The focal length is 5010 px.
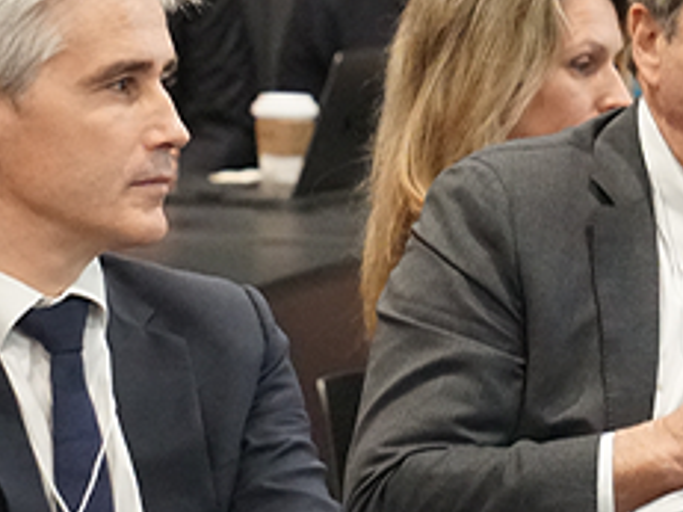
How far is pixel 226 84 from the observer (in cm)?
1592

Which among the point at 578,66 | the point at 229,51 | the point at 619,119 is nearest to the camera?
the point at 619,119

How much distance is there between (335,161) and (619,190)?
6.88 meters

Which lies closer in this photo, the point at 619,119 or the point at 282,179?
the point at 619,119

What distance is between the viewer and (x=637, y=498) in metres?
4.83

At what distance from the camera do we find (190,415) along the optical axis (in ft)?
15.0

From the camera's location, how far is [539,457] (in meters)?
4.88

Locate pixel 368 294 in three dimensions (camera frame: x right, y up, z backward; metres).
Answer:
(0.03, -0.05, -6.11)

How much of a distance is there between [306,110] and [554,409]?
8.01 m

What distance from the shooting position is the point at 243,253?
31.9 feet

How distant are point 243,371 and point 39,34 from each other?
43 cm

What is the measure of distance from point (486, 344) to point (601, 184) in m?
0.27

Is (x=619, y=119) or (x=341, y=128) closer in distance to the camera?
(x=619, y=119)

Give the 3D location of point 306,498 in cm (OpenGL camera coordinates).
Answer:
(-3, -23, -469)

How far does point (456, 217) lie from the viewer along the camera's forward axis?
5.25m

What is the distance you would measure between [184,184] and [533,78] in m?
7.09

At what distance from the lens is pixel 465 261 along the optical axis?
17.0ft

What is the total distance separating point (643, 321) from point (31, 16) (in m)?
0.98

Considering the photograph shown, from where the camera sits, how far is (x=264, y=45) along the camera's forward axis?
17679 millimetres

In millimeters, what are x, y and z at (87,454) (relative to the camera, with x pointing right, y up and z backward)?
(-225, -175, -4440)

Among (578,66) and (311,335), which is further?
(311,335)

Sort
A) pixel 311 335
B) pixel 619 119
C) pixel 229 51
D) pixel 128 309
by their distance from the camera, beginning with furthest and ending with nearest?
pixel 229 51 → pixel 311 335 → pixel 619 119 → pixel 128 309

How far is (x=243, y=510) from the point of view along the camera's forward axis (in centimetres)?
466
